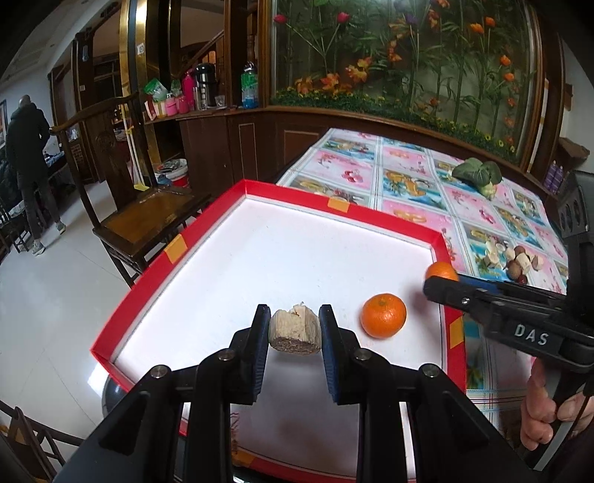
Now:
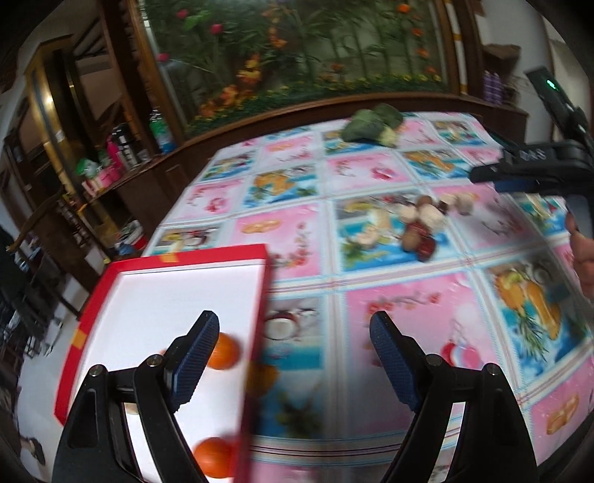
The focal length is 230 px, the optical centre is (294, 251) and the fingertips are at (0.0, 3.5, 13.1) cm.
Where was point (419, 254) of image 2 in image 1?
[519, 282]
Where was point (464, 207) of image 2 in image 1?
[536, 265]
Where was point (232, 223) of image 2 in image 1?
[380, 201]
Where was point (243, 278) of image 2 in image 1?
[414, 255]
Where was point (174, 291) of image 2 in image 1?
[338, 240]
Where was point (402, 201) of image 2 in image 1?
[503, 244]
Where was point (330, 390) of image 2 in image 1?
[486, 354]
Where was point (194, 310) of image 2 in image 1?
[373, 266]
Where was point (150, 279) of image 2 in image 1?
[294, 217]
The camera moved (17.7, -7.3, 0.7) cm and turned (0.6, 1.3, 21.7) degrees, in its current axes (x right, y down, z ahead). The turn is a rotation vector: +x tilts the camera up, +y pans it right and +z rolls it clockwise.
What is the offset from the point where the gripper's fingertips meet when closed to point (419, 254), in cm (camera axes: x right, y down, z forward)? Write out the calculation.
Match in image 1: (519, 282)
Lens distortion: too large to triangulate
Estimated depth ≈ 19.4 cm
Right of the camera ≈ 11.8 cm
Down from the camera ≈ 0.2 cm
Offset = (right, down, depth) - fingertips = (11.8, 0.2, 19.4) - (0.0, 3.5, 13.1) = (11.8, -3.3, 6.3) cm
Is that point where the fingertips would close? no
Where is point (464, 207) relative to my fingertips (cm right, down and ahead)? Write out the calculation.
Match in image 1: (536, 265)
Lens distortion: too large to triangulate
Estimated depth ≈ 21.2 cm
Right of the camera ≈ 20.0 cm
Down from the camera ≈ -5.2 cm
Offset = (right, down, depth) - fingertips = (20.0, -5.2, 21.2) - (0.0, 3.5, 13.1) = (20.0, -8.7, 8.1) cm
Is that point where the fingertips would close? no
